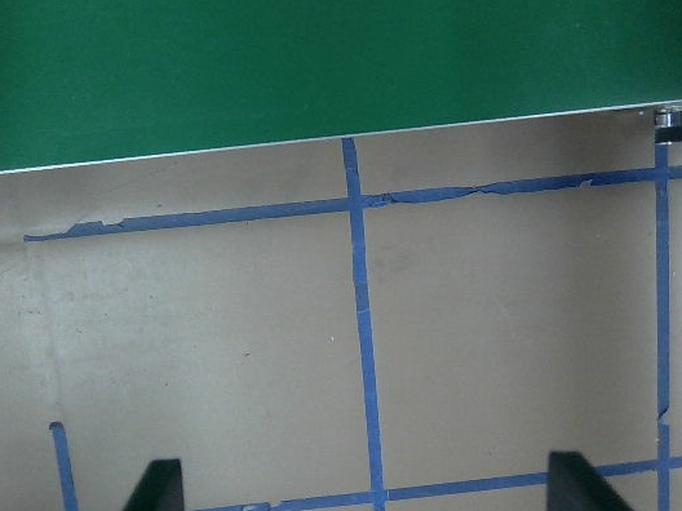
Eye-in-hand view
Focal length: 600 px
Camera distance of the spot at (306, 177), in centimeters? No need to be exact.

Roughly 45 cm from the viewpoint.

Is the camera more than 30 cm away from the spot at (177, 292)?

yes

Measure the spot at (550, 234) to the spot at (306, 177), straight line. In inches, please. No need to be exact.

They're about 8 in apart.

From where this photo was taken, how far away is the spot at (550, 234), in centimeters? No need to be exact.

It's 47 cm away.

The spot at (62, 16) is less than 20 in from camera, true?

yes

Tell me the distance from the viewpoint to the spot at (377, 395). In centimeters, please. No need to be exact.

Its depth is about 48 cm.

